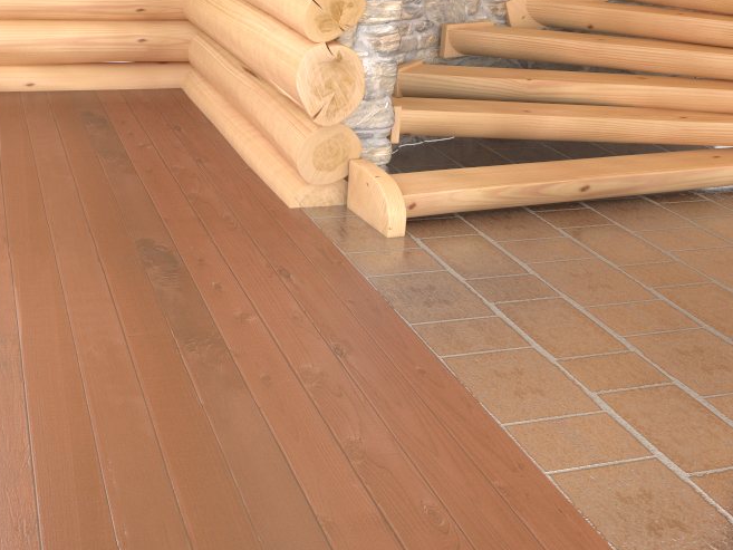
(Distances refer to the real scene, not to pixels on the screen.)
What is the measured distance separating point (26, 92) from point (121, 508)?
5.51 meters

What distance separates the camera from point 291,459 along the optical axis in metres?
3.11

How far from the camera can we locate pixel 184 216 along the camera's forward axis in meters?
5.15

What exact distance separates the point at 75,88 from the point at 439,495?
573 centimetres

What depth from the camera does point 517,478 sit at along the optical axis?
3.10 m

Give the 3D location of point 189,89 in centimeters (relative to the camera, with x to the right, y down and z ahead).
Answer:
(-139, -144, 772)

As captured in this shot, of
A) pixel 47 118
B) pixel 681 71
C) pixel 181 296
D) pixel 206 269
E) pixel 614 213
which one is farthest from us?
pixel 47 118

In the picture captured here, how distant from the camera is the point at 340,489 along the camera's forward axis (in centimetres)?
298

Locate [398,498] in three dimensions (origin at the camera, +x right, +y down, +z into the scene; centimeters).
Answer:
(10, 67, 296)

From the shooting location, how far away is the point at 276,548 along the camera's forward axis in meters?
2.70

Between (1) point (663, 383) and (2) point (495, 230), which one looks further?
(2) point (495, 230)

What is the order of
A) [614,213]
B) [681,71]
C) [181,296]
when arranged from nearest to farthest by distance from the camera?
[181,296] → [614,213] → [681,71]

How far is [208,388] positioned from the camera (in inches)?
137

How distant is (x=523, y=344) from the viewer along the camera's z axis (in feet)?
13.1

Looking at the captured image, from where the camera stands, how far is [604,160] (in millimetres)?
5925

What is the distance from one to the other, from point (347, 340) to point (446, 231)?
144 cm

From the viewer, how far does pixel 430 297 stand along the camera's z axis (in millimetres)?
4377

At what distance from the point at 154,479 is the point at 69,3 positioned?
5.48 m

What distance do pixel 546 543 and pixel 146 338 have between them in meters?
1.78

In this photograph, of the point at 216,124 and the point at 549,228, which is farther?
the point at 216,124

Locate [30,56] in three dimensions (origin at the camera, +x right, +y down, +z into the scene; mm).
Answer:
(-2562, -1668, 7503)

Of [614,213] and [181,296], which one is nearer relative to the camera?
[181,296]

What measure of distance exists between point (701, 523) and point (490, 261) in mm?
2079
